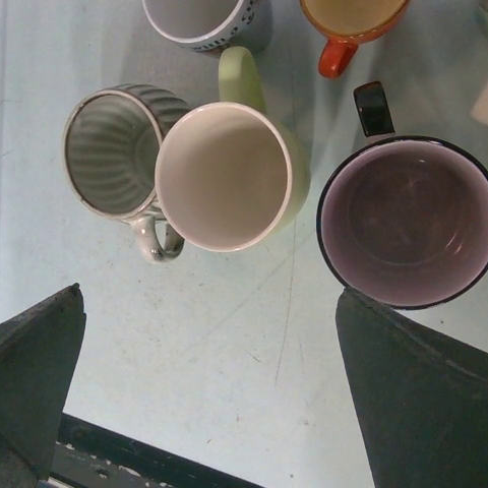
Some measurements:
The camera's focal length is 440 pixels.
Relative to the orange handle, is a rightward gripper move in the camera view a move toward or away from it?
toward
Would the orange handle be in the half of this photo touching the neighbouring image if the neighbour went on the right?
yes
